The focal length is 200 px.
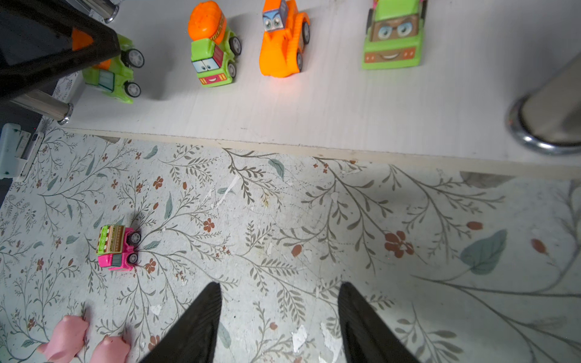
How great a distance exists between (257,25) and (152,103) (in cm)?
12.6

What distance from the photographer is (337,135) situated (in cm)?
12.4

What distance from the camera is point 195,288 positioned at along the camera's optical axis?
0.208 metres

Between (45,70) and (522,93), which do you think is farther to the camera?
(45,70)

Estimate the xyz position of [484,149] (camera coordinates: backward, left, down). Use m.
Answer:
(-0.095, -0.096, -0.012)

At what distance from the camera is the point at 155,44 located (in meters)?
0.238

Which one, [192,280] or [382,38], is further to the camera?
[192,280]

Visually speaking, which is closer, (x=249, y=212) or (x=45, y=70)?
(x=45, y=70)

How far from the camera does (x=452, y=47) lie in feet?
0.369

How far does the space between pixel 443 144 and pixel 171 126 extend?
0.662 ft

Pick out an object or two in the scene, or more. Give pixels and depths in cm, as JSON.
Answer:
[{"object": "pink car", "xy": [118, 248], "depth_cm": 23.2}]

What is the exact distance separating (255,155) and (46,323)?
36.6 cm

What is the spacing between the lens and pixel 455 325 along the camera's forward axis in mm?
130

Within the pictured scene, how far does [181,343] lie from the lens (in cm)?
6.1

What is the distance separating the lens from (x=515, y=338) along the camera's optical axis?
4.70 inches

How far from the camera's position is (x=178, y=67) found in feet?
0.681

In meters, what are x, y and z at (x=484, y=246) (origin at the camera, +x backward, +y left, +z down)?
(-0.135, -0.135, 0.043)
